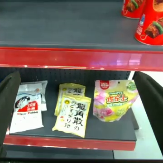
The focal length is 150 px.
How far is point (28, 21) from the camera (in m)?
0.388
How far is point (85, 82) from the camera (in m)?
0.785
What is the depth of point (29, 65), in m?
0.303
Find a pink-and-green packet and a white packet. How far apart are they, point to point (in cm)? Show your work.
Pink-and-green packet: at (115, 100), depth ≈ 56.8 cm
White packet: at (27, 111), depth ≈ 64.3 cm
Difference across the image ≈ 35.9 cm
Depth difference = 64.3 - 56.8 = 7.5 cm
Total distance = √(difference across the image² + depth difference²) = √(35.9² + 7.5²) = 36.7 cm
